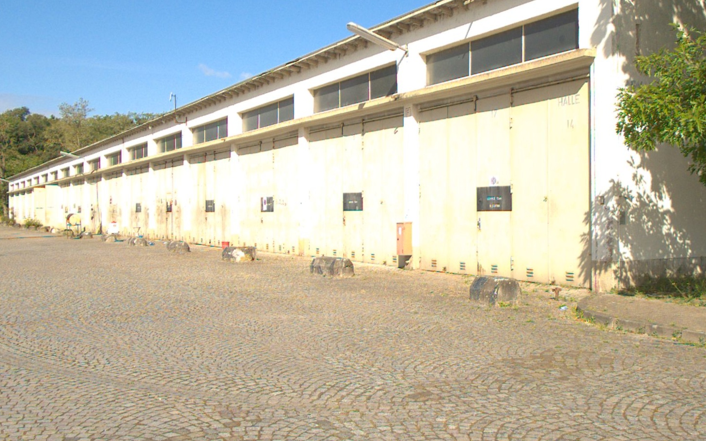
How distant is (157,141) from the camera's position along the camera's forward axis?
39.2 m

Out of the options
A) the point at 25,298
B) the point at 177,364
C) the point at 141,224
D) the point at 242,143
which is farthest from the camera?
the point at 141,224

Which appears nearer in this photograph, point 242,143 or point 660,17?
point 660,17

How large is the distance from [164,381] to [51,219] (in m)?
62.9

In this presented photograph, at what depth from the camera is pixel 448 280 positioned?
16013 millimetres

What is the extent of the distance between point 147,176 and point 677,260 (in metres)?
31.7

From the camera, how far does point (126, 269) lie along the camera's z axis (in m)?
21.1

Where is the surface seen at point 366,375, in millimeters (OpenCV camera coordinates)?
(133, 1449, 7709)

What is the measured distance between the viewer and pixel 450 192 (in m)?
17.3

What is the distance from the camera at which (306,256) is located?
23.6 meters

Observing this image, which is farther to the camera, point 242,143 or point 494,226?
point 242,143

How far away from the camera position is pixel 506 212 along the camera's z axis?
15.6m

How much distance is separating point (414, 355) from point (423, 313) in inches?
123

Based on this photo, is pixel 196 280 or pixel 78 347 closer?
pixel 78 347

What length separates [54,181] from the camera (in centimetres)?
7086

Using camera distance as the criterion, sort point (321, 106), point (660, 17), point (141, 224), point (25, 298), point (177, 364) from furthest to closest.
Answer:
point (141, 224), point (321, 106), point (25, 298), point (660, 17), point (177, 364)

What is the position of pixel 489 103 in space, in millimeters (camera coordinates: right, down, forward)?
(2798, -2285, 16051)

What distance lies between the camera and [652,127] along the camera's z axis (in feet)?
35.4

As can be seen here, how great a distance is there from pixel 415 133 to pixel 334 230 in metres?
4.95

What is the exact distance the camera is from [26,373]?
7.81m

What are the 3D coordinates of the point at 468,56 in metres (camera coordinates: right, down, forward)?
(2.82, -3.83, 19.13)

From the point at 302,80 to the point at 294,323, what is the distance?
14.0 m

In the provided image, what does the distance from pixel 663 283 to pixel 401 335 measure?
5583 millimetres
